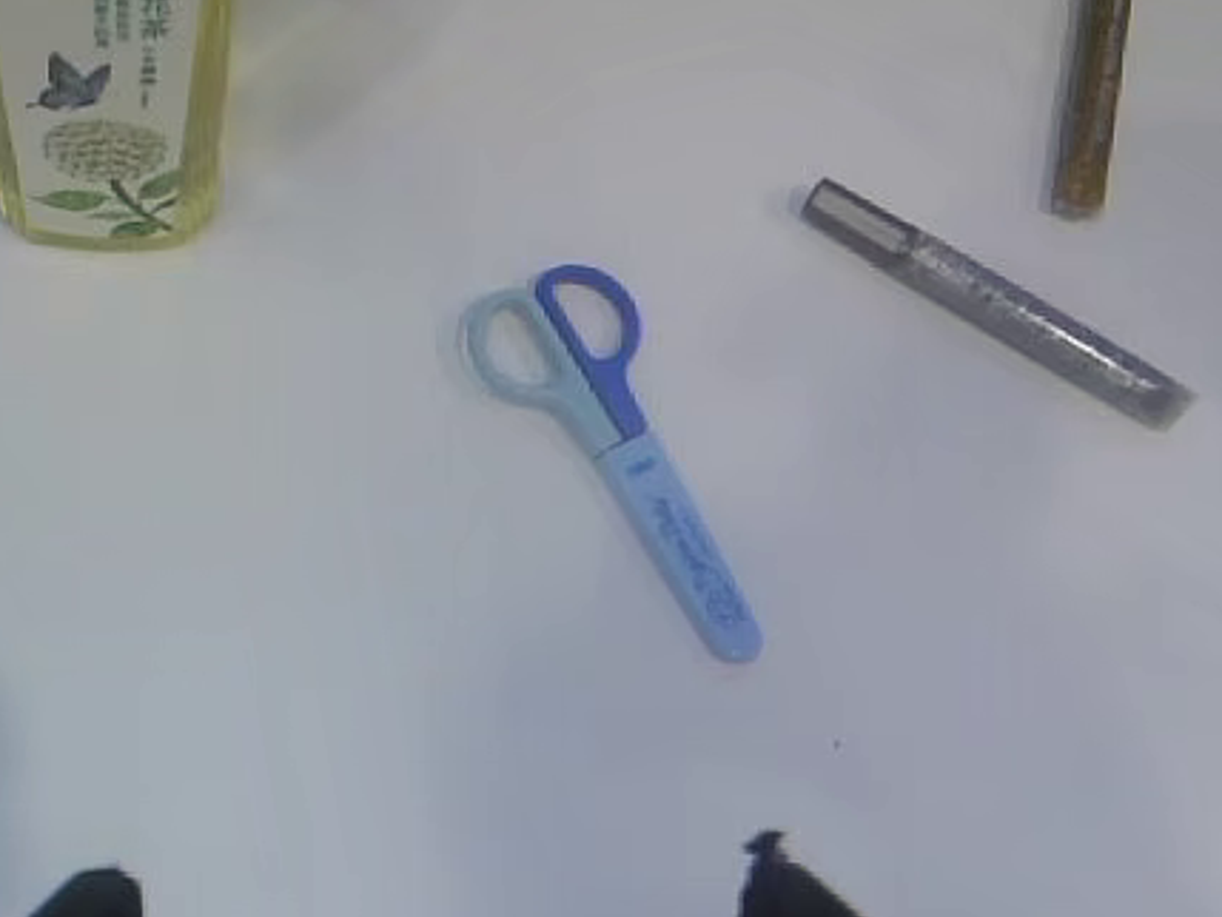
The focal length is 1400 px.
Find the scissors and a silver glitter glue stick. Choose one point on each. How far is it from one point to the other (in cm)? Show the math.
Scissors: pixel (588, 388), depth ≈ 38.9 cm
Silver glitter glue stick: pixel (898, 246), depth ≈ 41.8 cm
Offset in the image plane ≈ 10.6 cm
Depth offset = 41.8 − 38.9 = 2.9 cm
Total distance = √(offset in the image plane² + depth offset²) = √(10.6² + 2.9²) = 11.0 cm
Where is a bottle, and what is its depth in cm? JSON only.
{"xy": [101, 58], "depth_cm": 29.8}
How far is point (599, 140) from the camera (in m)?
0.419
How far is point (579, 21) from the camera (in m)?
0.429
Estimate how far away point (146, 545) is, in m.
0.359
